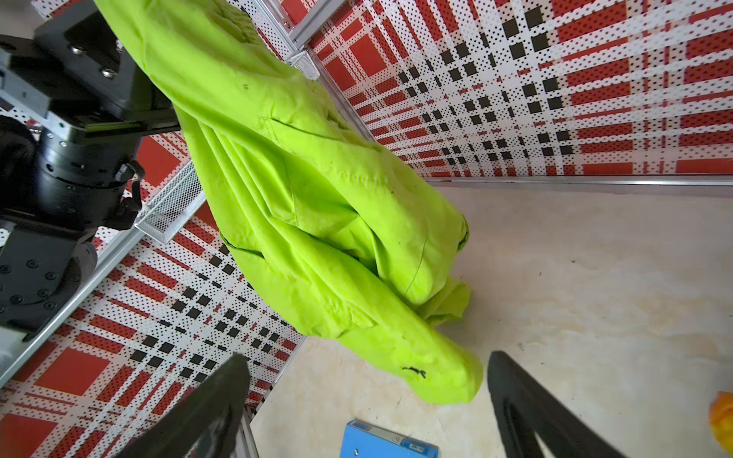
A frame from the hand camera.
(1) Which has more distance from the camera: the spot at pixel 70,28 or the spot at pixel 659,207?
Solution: The spot at pixel 659,207
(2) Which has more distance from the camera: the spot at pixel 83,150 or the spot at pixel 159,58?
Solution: The spot at pixel 83,150
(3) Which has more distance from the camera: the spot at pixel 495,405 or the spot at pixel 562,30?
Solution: The spot at pixel 562,30
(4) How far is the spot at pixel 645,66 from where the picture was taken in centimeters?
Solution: 32.6 cm
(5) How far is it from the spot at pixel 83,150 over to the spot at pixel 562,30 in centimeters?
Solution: 53.9 cm
